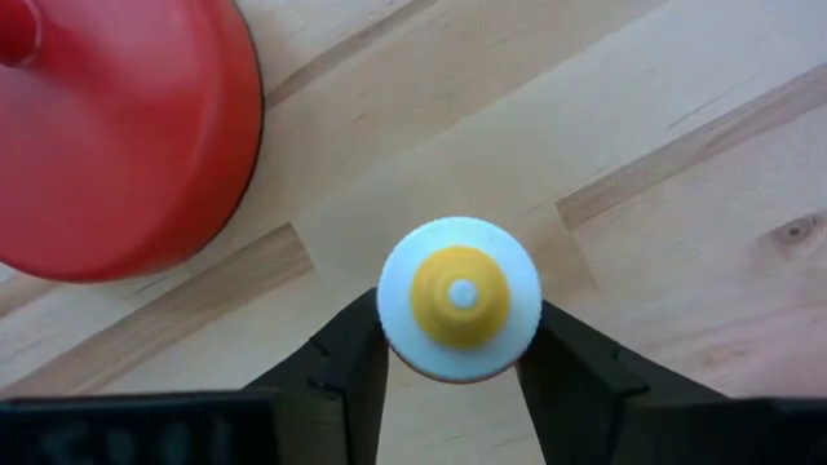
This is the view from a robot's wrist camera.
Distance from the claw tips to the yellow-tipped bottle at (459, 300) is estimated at 3.5 centimeters.
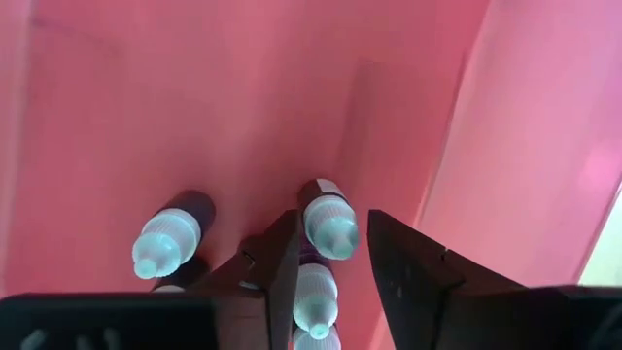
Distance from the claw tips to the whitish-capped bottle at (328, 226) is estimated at 1.4 centimeters.
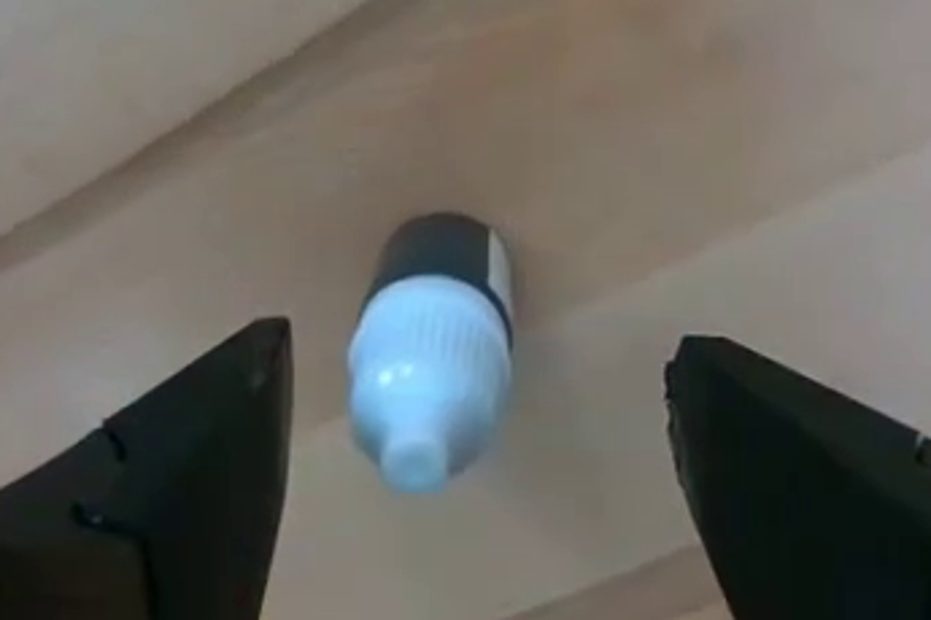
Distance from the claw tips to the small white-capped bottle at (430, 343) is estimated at 0.9 centimeters.
